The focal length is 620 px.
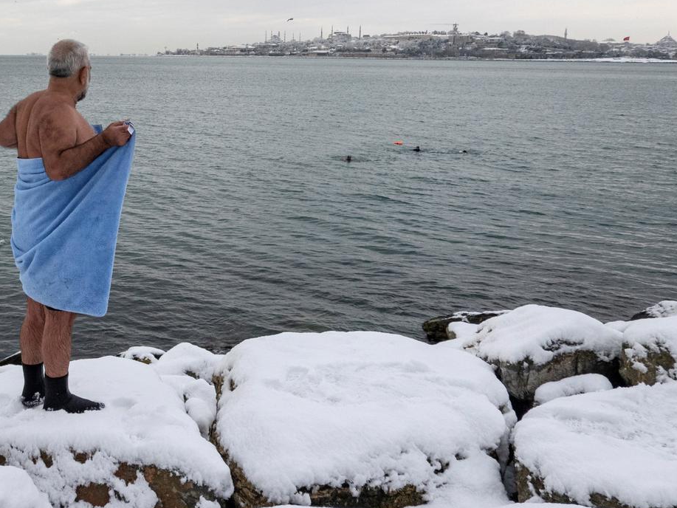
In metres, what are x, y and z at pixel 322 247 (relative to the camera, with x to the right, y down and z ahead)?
(-0.52, -0.20, 19.58)

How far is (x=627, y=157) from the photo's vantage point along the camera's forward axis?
3811 centimetres

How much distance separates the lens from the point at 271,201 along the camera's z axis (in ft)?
83.4

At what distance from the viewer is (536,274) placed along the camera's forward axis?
1774 cm

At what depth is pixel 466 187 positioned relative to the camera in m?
28.6

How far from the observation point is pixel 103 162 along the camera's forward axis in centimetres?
427

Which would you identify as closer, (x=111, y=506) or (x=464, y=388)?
(x=111, y=506)

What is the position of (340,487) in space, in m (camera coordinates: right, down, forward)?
(0.01, 1.78, 4.74)

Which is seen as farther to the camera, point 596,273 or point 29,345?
point 596,273

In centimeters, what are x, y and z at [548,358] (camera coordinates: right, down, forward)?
(258, 129, 782)

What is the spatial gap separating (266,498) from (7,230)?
1867 centimetres

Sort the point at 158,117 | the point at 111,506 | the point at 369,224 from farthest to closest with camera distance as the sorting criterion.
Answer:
the point at 158,117 → the point at 369,224 → the point at 111,506

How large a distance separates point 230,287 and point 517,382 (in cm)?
973

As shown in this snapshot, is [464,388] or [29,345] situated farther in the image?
[464,388]

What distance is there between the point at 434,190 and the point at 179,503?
2451 centimetres

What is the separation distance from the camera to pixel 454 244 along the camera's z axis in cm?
2018

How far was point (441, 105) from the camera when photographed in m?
73.0

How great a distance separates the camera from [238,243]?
1965 centimetres

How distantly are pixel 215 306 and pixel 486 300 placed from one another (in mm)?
6713

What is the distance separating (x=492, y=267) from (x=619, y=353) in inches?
403

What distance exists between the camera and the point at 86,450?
4489 mm

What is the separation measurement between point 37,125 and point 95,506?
2741 millimetres

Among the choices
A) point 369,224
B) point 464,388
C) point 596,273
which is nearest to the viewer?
point 464,388
